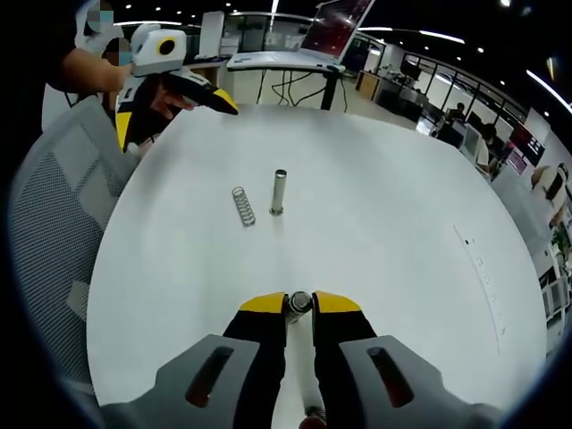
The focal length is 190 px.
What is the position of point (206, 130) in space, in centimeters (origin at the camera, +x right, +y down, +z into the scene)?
(-18.3, -16.5, 33.8)

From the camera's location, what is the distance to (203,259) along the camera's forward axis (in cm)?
17.0

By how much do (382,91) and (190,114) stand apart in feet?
16.744

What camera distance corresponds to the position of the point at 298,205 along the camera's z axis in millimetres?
238

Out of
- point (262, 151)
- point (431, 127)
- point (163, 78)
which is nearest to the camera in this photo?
point (163, 78)

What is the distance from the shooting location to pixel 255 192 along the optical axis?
0.241 metres

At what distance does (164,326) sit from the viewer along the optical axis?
11.6 centimetres

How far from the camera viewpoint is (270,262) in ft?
0.595

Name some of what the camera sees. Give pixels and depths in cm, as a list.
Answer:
- spring-sleeved pin (300, 301): 11.5 cm

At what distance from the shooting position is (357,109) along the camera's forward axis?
3.351 m

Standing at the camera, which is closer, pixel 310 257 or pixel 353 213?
pixel 310 257

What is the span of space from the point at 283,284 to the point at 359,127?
0.468 m

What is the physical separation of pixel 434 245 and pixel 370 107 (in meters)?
4.611

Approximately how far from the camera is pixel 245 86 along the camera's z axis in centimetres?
310.6

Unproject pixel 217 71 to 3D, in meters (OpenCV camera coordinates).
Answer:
(-0.857, -1.560, 1.565)

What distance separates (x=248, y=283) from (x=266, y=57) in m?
0.483

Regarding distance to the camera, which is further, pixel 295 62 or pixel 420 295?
pixel 295 62

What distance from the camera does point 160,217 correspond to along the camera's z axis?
19.0cm
